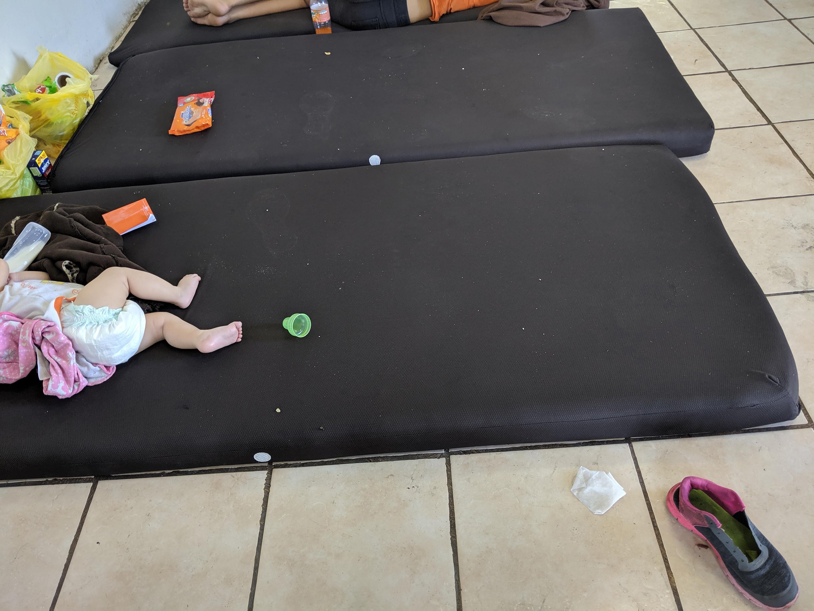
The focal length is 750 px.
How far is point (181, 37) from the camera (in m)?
2.710
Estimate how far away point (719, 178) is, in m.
2.171
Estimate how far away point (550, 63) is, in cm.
229.6
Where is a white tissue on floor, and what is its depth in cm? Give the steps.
Pixel: (597, 490)
Edge pixels: (575, 479), (617, 500)
Apparent span = √((617 - 575)² + (500 - 479)²) = 47 px
Real span ≈ 9.7 cm
Distance = focal length × real span / apparent span = 750 × 9.7 / 47 = 154.8 cm
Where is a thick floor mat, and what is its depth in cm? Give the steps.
Pixel: (389, 102)
Edge pixels: (81, 126), (682, 77)
Apparent span = √((682 - 81)² + (126 - 77)²) = 603 px
Real span ≈ 179.1 cm
Distance = focal length × real span / apparent span = 750 × 179.1 / 603 = 222.8 cm
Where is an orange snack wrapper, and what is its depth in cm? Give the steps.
Pixel: (129, 217)
Edge pixels: (105, 223), (152, 212)
Apparent span = √((152 - 105)² + (223 - 212)²) = 48 px
Real span ≈ 12.2 cm
Distance = focal length × real span / apparent span = 750 × 12.2 / 48 = 190.6 cm
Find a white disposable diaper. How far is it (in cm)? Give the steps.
Pixel: (104, 331)
Edge pixels: (62, 327), (143, 336)
Apparent span = √((143 - 62)² + (336 - 327)²) = 81 px
Real span ≈ 17.3 cm
Distance = focal length × real span / apparent span = 750 × 17.3 / 81 = 160.2 cm
